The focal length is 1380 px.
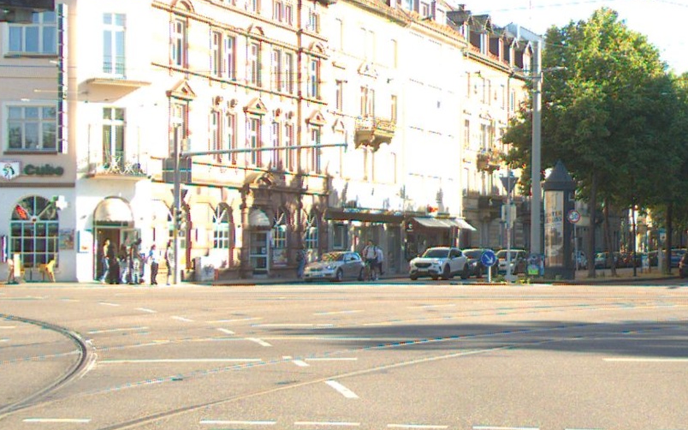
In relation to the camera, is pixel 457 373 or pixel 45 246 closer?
pixel 457 373

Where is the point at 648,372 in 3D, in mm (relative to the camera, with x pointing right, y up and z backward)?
(3347, -1664, -15003)

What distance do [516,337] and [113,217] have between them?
41347mm

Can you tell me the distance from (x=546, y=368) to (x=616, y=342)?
3768 mm

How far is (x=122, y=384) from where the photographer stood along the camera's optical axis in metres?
13.9

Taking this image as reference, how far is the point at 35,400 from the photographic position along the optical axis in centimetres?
1252

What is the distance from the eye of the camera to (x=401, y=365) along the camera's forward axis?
15.7 metres

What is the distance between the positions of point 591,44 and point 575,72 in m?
1.74

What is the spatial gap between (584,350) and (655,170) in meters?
52.7

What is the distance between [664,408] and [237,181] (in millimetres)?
57119

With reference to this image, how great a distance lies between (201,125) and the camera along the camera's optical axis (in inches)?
2554

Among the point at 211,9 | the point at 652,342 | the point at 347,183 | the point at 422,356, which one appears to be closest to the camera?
the point at 422,356

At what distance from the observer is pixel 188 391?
43.1ft

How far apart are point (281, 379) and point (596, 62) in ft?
181

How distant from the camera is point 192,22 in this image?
64.2m

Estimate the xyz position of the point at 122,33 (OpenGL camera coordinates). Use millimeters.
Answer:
(-9181, 7259, -60281)

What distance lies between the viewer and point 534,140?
6123 cm

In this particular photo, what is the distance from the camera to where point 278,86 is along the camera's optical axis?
2865 inches

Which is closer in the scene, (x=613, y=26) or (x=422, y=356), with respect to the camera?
(x=422, y=356)

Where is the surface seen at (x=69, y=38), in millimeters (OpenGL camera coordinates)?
(-11184, 6922, -59528)

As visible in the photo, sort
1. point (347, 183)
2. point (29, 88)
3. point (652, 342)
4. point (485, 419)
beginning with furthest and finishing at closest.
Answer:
point (347, 183), point (29, 88), point (652, 342), point (485, 419)

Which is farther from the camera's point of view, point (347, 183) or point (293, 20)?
point (347, 183)

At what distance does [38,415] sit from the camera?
1138 centimetres
